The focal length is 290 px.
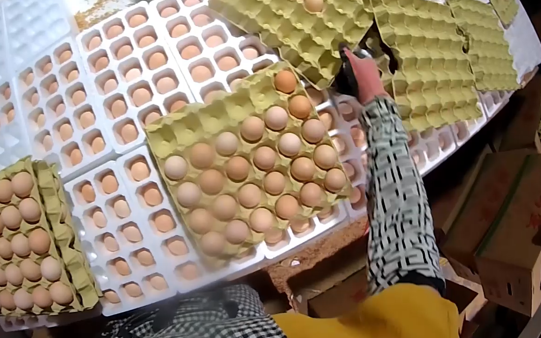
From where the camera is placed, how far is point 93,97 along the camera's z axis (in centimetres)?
46.3

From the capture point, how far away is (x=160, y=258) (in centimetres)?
49.4

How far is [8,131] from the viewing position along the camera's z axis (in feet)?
1.371

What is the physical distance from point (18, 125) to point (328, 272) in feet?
4.674

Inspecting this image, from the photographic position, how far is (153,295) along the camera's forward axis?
0.491 m

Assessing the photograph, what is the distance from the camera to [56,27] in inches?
17.32

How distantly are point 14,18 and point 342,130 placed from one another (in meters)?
0.832

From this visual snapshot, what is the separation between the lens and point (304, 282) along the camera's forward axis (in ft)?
4.521

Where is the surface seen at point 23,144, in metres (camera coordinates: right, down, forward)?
(-0.520, -0.041, 0.438)

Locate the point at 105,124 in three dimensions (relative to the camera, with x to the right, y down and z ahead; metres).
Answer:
(-0.308, -0.083, 0.467)

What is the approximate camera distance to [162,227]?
519mm

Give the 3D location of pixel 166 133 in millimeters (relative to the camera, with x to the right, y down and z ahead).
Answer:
(-184, -62, 478)

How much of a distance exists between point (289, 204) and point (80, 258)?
0.396 m

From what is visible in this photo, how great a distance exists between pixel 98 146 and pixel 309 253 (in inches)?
44.05

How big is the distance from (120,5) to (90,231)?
537 mm

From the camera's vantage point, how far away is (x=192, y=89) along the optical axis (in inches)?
19.95

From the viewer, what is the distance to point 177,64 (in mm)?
499

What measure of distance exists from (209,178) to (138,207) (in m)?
0.150
